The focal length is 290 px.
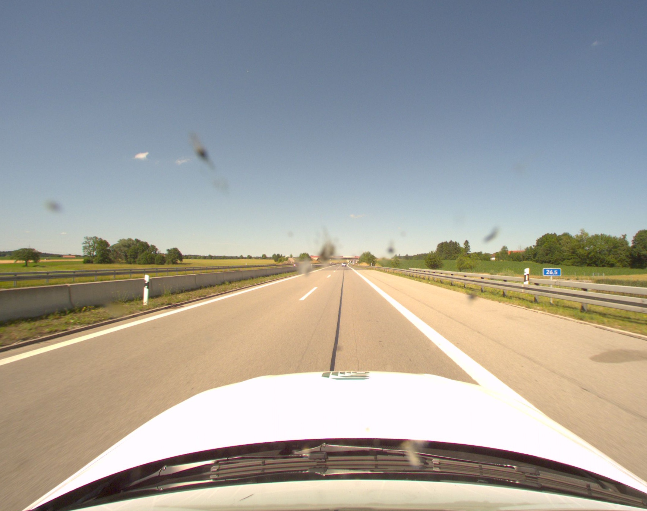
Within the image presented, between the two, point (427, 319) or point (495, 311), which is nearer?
point (427, 319)

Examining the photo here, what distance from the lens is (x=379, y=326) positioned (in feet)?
22.2

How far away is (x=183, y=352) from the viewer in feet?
16.9

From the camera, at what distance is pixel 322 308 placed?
9.70 m

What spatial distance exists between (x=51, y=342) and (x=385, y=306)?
818 centimetres

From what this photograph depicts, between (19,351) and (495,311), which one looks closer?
(19,351)

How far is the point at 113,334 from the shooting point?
675 cm

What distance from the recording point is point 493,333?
5.79 metres

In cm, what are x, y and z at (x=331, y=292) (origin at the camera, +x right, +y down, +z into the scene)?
(45, 183, 1453)

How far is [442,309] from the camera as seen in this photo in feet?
29.0

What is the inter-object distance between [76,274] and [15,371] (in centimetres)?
2440

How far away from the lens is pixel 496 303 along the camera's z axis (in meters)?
9.84

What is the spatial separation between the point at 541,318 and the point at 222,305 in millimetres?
9890

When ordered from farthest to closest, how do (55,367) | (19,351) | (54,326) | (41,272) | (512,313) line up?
(41,272) → (512,313) → (54,326) → (19,351) → (55,367)

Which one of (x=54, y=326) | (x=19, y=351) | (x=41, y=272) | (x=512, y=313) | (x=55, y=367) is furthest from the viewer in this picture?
(x=41, y=272)

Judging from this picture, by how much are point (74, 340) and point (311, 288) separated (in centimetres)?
1163

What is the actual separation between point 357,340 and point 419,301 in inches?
232

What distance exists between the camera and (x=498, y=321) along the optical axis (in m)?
6.97

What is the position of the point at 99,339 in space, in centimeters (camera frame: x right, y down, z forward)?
(-467, 174, 644)

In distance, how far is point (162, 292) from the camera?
12.8 meters

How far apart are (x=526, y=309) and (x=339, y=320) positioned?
5833 mm

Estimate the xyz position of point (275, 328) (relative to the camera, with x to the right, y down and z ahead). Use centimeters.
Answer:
(-109, 168, 686)
